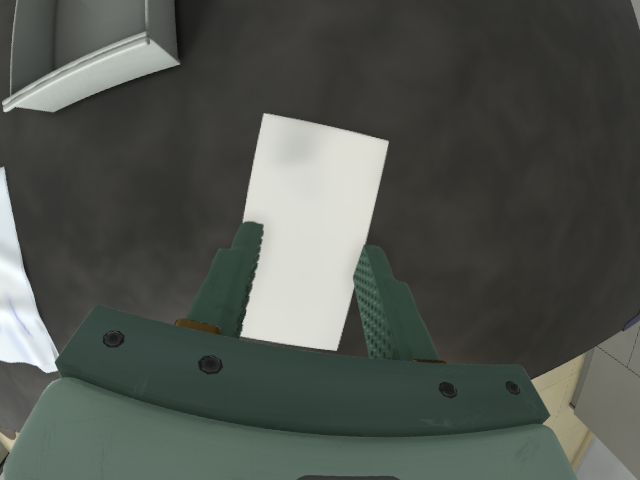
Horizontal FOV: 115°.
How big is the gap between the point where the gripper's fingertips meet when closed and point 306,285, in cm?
4.2

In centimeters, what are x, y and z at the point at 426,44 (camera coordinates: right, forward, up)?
(6.4, 16.1, 11.8)

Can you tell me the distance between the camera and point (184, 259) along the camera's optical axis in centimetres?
17.9

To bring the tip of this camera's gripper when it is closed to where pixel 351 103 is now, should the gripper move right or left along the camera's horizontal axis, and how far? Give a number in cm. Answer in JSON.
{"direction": "right", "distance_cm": 2.2}

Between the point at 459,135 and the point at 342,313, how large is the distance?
0.434ft

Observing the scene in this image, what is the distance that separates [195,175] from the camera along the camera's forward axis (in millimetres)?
169

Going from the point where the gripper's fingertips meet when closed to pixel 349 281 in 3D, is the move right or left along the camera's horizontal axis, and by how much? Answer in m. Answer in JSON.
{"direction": "right", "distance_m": 0.022}

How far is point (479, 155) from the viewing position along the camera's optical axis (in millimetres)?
180

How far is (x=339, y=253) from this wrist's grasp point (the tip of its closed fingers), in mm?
37

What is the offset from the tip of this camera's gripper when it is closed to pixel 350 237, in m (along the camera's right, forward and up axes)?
(0.022, 0.032, 0.007)

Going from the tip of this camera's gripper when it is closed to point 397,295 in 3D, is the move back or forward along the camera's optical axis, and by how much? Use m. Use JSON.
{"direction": "back", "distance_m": 0.037}

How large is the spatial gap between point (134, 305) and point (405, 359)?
0.577 feet

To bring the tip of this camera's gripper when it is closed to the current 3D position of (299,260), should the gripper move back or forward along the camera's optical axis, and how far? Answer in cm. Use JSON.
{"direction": "forward", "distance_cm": 3.2}

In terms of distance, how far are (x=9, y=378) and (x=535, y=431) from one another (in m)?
0.40

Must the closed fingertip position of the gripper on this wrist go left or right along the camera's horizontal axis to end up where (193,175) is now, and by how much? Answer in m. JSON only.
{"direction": "left", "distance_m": 0.067}

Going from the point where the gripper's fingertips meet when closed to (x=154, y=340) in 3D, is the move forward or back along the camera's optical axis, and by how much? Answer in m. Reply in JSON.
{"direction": "back", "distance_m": 0.097}

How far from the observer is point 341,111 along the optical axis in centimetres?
16.8

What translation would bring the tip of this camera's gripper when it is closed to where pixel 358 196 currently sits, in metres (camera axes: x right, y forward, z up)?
(0.026, 0.027, 0.030)

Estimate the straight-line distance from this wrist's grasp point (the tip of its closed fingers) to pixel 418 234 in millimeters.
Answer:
75

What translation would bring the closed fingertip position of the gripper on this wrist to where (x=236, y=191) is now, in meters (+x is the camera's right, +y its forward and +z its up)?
(-0.042, 0.021, 0.033)
